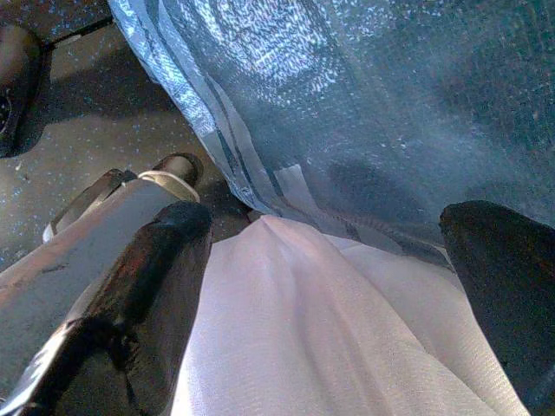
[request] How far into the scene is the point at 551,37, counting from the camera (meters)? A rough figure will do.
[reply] about 0.08 m
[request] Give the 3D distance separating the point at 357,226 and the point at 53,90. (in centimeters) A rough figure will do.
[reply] about 60 cm
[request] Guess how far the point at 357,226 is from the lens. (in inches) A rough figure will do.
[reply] about 9 in
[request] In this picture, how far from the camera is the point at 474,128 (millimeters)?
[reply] about 116 mm
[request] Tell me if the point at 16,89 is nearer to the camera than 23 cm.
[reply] no
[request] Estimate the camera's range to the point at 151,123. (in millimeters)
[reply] about 597 mm
